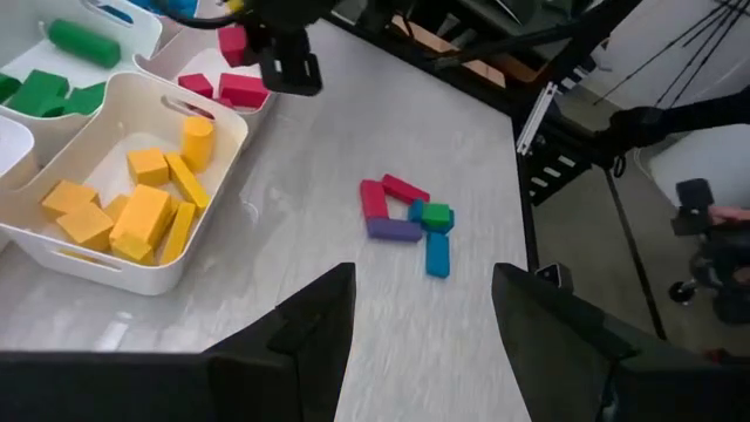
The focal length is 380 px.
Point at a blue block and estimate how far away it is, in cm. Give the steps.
Location: (438, 245)
Endpoints: (437, 233), (437, 276)
Size in pixels = 276 - 233 = 43 px
Actual size ≈ 6.1 cm
Depth = focal length × actual size / size in pixels = 380 × 6.1 / 43 = 53.9 cm
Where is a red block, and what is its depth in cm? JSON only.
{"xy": [370, 186], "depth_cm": 52.6}
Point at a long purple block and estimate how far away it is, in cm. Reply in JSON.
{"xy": [387, 229], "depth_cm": 50.0}
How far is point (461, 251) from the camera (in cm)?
55.8
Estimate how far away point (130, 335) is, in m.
0.33
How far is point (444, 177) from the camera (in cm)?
63.2
